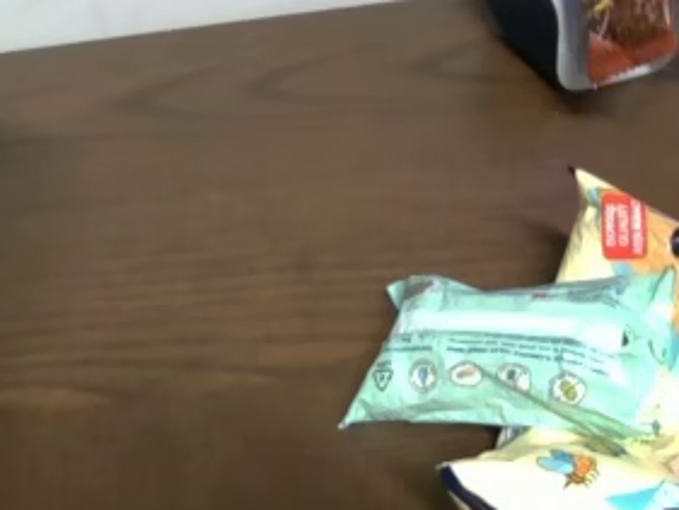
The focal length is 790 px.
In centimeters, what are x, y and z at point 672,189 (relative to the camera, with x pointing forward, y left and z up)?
(44.0, -17.6, 3.4)

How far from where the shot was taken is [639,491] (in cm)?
24.5

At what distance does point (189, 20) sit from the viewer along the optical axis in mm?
594

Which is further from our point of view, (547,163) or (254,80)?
(254,80)

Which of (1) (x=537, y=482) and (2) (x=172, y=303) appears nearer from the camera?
(1) (x=537, y=482)

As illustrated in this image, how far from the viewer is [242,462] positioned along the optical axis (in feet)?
1.035

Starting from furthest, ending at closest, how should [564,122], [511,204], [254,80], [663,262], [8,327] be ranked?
1. [254,80]
2. [564,122]
3. [511,204]
4. [8,327]
5. [663,262]

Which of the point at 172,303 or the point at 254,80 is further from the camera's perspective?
the point at 254,80

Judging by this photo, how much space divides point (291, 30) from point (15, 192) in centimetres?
24.4

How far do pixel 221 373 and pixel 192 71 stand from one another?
27.3 centimetres

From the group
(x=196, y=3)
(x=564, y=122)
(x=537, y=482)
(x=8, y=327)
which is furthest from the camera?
(x=196, y=3)

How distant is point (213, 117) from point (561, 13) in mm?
217

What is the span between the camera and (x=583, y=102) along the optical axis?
50.3cm

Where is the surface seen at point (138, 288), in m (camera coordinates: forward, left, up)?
(0.389, 0.102, -0.017)

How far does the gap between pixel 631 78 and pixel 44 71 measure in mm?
400

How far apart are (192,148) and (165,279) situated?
0.113 m

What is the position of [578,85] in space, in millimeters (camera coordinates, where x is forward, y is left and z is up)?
(500, -144, 103)

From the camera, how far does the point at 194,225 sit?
0.425 meters

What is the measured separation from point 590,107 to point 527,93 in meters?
0.039

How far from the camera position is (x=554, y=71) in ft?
1.641

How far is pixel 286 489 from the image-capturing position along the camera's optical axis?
30.7cm

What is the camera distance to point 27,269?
0.401m

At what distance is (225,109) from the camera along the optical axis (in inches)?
20.03
